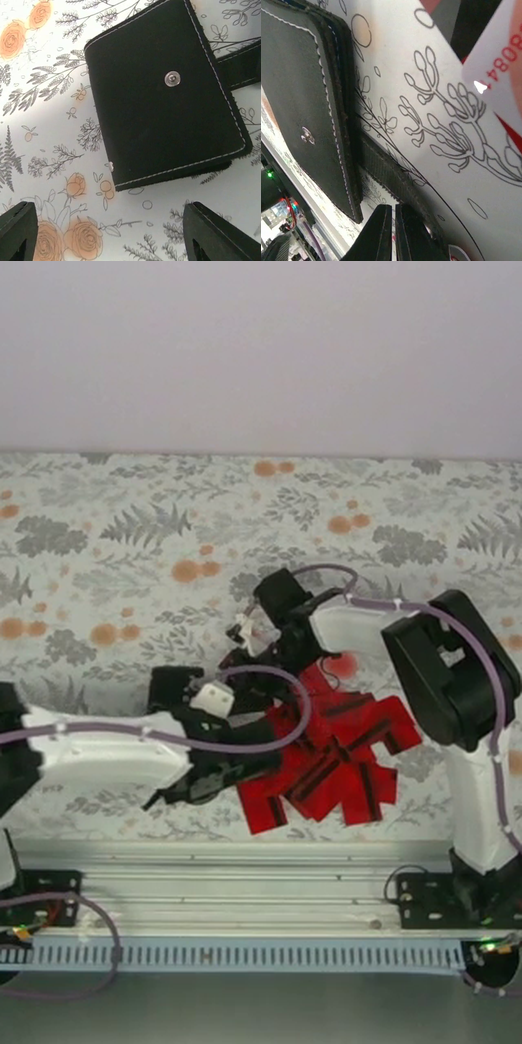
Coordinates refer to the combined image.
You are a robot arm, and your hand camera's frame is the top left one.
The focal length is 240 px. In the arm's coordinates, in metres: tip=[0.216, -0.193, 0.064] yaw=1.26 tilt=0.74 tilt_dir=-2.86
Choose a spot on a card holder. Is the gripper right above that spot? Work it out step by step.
Card holder: pixel (164, 92)
Going straight down, the gripper lands at: (155, 196)
Gap right in the image ≈ 0.012 m
Gap up in the image ≈ 0.062 m
Image right, in the arm's axes = (cos(yaw), sin(yaw)) = (cos(1.26), sin(1.26)) = (0.306, 0.952)
Image up, in the arm's axes = (-sin(yaw), cos(yaw)) = (-0.952, 0.306)
Move = gap right × image right + gap up × image up = 0.012 × (0.306, 0.952) + 0.062 × (-0.952, 0.306) = (-0.055, 0.030) m
New position = tip + move = (0.216, -0.193) + (-0.055, 0.030) = (0.161, -0.163) m
Distance to move = √((-0.055)² + 0.030²) = 0.063 m
Lined up (within 0.02 m)? 0.063 ≥ 0.02, so no
